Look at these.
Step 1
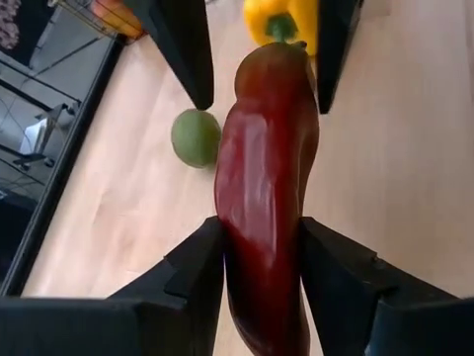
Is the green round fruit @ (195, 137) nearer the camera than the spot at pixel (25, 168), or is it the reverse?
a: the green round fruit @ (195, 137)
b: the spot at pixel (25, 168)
a
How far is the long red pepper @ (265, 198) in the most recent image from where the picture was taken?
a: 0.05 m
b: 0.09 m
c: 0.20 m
b
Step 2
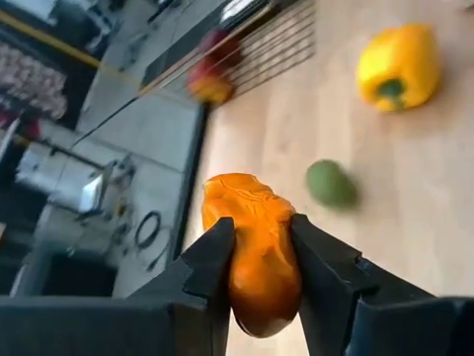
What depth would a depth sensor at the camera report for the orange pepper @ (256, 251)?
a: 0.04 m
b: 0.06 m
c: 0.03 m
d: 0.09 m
d
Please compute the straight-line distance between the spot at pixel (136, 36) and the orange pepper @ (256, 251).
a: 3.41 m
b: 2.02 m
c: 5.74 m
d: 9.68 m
c
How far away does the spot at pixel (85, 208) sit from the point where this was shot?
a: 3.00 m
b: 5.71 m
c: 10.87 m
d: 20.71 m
a
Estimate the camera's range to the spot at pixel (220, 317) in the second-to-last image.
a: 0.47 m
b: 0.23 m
b
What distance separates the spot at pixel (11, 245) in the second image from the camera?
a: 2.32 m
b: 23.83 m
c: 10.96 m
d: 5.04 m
a
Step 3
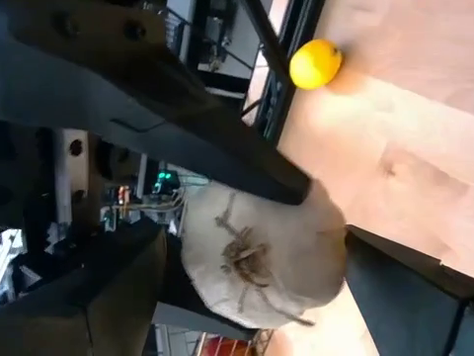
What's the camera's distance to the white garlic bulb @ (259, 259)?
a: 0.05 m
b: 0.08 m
b
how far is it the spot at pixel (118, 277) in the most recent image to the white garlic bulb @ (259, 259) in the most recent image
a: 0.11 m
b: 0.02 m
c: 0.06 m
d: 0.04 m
d
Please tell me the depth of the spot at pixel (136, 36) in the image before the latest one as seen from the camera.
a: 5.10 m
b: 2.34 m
a
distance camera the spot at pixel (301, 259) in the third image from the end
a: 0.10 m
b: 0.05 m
a
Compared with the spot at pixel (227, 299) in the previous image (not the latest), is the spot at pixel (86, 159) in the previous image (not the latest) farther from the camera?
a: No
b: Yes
b
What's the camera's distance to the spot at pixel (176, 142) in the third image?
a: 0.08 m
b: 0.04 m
a
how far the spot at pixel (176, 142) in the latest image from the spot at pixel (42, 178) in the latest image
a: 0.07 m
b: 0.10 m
a
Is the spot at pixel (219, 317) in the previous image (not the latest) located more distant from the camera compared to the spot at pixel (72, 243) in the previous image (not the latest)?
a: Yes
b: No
b
